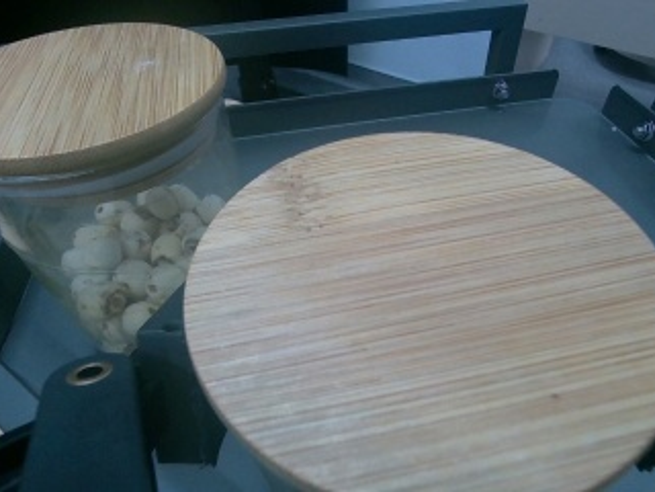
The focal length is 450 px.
> Which is more close to camera, the bamboo-lidded jar @ 434,316 or the spot at 29,343?
The bamboo-lidded jar @ 434,316
> Which is more close to camera, the spot at 68,230 or the spot at 570,124?
The spot at 68,230
> Which is more close to camera, the spot at 125,257 or the spot at 492,64?
The spot at 125,257
